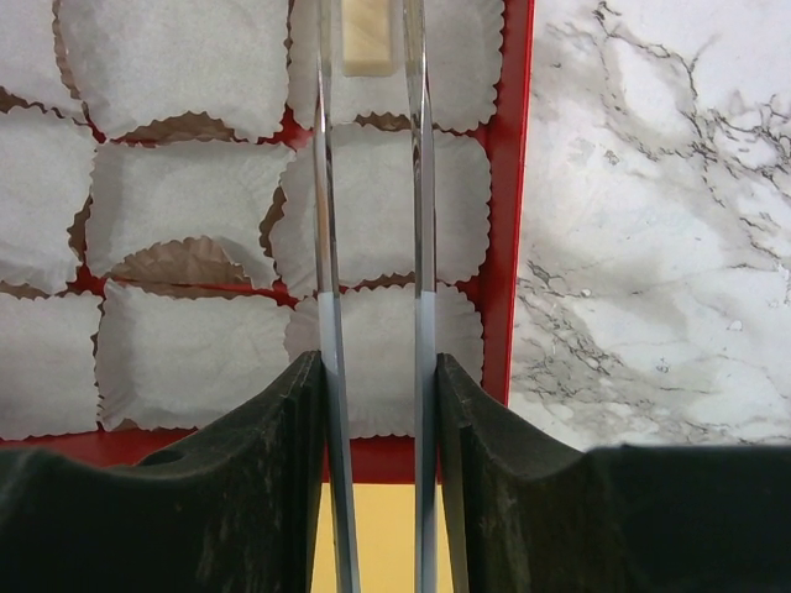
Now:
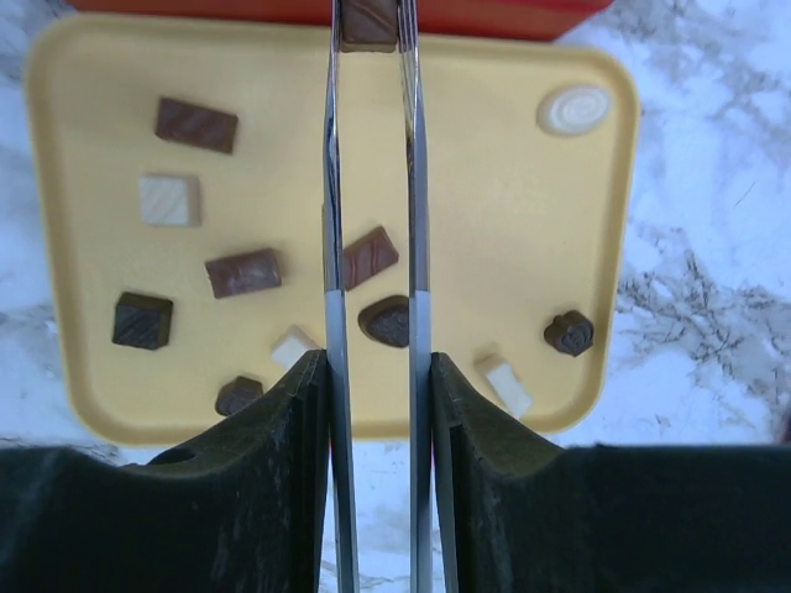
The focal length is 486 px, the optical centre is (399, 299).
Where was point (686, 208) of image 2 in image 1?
hidden
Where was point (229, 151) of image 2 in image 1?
hidden
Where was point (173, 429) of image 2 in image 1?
out of view
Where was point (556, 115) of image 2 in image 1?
hidden
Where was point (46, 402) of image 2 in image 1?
out of view
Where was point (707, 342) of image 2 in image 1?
out of view
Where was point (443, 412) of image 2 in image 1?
on the gripper
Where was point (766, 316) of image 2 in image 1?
out of view
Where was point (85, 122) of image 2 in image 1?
out of view
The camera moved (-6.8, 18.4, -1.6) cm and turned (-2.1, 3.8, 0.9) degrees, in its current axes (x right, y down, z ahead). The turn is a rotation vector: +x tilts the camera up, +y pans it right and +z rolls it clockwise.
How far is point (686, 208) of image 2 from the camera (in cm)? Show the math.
In image 1: hidden, so can't triangulate
Depth ≈ 29.1 cm
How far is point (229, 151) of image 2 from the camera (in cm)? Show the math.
In image 1: hidden, so can't triangulate
Depth ≈ 24.3 cm
